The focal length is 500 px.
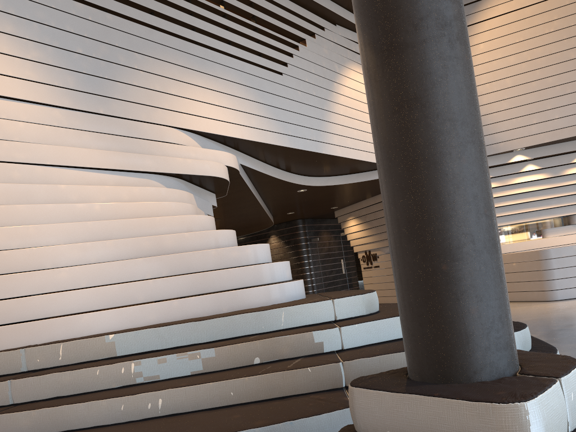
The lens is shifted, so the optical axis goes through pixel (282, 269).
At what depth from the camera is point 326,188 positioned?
390 inches

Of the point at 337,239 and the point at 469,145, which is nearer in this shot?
the point at 469,145

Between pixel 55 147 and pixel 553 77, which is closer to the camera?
pixel 55 147

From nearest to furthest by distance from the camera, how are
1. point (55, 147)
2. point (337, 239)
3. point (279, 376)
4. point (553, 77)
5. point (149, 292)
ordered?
point (279, 376)
point (149, 292)
point (55, 147)
point (553, 77)
point (337, 239)

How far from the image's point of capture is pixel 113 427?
302cm

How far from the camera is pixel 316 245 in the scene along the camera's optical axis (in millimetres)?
14876

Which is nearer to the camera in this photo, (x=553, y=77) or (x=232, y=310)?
(x=232, y=310)

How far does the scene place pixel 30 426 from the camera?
3054mm

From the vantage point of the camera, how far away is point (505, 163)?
8981 mm

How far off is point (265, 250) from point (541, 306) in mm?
5871

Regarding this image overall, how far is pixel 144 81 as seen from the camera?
509 centimetres

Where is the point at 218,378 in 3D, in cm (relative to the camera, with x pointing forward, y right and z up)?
(313, -40, -69)

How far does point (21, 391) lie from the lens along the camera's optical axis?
323cm

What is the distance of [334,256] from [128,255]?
10.9 m

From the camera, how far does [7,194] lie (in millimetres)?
3835

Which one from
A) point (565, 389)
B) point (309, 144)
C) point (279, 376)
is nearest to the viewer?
point (565, 389)

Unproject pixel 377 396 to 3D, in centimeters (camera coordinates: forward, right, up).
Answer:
(168, 32, -43)

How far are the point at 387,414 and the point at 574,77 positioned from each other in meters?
8.76

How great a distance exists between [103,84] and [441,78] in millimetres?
3977

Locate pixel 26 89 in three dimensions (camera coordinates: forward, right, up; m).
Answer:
(4.12, -2.12, 1.50)

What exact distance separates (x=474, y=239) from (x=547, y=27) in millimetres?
8708

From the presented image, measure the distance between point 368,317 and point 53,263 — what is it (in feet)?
7.89

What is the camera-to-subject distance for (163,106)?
5.25m
